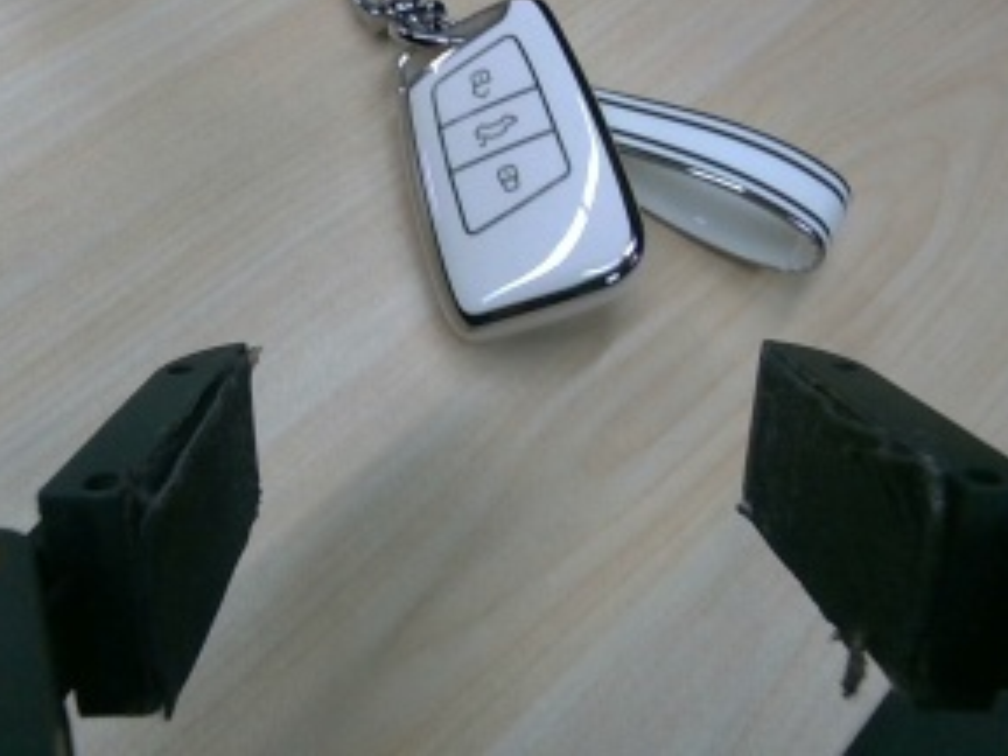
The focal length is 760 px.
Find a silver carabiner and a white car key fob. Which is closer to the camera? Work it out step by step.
Silver carabiner: pixel (390, 1), depth ≈ 17.5 cm
White car key fob: pixel (530, 218), depth ≈ 14.2 cm
Compare the depths: 14.2 < 17.5
Closer to the camera: white car key fob
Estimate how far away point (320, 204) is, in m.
0.161
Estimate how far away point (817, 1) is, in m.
0.202
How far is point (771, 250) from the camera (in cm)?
15.6
